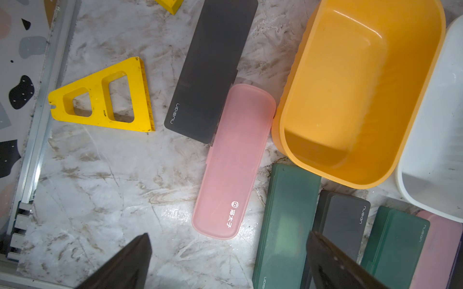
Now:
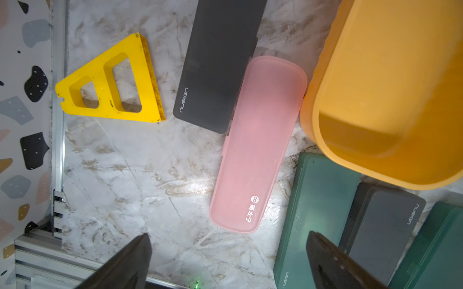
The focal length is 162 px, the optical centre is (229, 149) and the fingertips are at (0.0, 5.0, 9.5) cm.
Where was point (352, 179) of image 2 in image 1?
[315, 185]
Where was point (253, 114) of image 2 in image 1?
[234, 129]
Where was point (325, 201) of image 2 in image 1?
[295, 205]
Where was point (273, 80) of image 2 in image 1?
[250, 103]
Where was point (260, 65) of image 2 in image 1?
[240, 90]
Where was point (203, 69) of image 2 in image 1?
[193, 89]
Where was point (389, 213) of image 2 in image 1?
[345, 214]
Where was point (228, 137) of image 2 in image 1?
[212, 148]
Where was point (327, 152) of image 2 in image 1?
[293, 159]
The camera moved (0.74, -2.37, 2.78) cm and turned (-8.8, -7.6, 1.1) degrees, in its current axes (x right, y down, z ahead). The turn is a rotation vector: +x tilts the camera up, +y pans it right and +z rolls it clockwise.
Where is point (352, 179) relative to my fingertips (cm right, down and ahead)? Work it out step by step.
In image 1: (315, 185)
Lens distortion: small
Corrected for the turn = (315, 185) rotated by (8.8, 7.6, -1.1) degrees = (343, 159)
Parallax in y = 159 - 179 = -20 px
Pixels from centre = 159 - 149 = 10 px
Depth = (focal length * move down - pixels from centre * move ahead) / parallax = (162 * (-2.37) - 10 * 2.78) / (-20) = (-383.94 - 27.8) / (-20) = -411.74 / (-20) = 20.6 cm
Right of the camera ~ 15.7 cm
Down from the camera ~ 3.5 cm
From the fingertips = (right, down, depth) - fingertips = (15.7, 3.5, 20.6) - (0.0, 5.0, 9.5) = (15.7, -1.5, 11.1) cm
If I closed now, would that point be between the fingertips? no
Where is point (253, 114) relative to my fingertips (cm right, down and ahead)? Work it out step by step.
In image 1: (234, 129)
Lens distortion: small
Corrected for the turn = (234, 129) rotated by (8.8, 7.6, -1.1) degrees = (256, 102)
Parallax in y = 102 - 114 = -12 px
Pixels from centre = 102 - 149 = -47 px
Depth = (focal length * move down - pixels from centre * move ahead) / parallax = (162 * (-2.37) - (-47) * 2.78) / (-12) = (-383.94 - (-130.66)) / (-12) = -253.28 / (-12) = 21.1 cm
Right of the camera ~ 3.2 cm
Down from the camera ~ -4.3 cm
From the fingertips = (right, down, depth) - fingertips = (3.2, -4.3, 21.1) - (0.0, 5.0, 9.5) = (3.2, -9.3, 11.6) cm
If I closed now, would that point be between the fingertips? no
